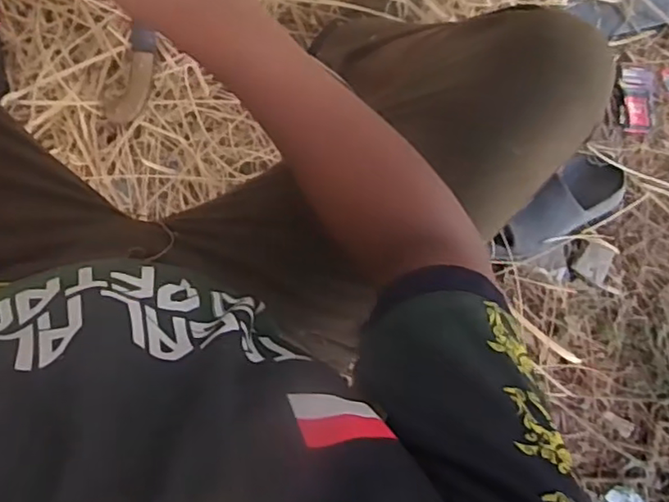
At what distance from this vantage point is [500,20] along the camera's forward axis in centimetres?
46.8

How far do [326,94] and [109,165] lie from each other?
1.563 feet

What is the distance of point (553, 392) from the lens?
902mm

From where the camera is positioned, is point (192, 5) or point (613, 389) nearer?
point (192, 5)

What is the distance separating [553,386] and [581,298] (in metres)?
0.134

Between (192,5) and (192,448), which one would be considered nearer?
(192,448)

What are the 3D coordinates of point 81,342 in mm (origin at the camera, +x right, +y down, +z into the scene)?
(-125, 45, 291)

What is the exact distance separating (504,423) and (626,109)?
84.0cm

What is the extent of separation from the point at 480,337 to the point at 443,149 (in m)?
0.193

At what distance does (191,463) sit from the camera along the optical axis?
0.226 meters

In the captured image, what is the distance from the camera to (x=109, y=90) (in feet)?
2.452

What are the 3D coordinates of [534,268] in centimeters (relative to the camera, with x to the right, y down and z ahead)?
(28.0, 2.5, 90.5)

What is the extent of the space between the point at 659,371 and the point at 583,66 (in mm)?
625

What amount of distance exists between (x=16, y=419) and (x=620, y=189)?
35.65 inches

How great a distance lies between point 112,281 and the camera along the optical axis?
350 mm

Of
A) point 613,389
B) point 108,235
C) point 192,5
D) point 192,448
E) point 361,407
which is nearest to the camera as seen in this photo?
point 192,448

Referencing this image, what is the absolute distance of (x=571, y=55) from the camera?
1.434 ft

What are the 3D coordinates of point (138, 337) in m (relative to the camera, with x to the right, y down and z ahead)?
(-0.103, 0.045, 0.311)

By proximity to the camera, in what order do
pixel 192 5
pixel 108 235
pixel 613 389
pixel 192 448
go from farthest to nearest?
pixel 613 389
pixel 108 235
pixel 192 5
pixel 192 448

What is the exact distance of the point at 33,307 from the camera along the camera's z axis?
1.105 ft

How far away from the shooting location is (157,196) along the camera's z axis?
796mm

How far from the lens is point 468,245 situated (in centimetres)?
40.8
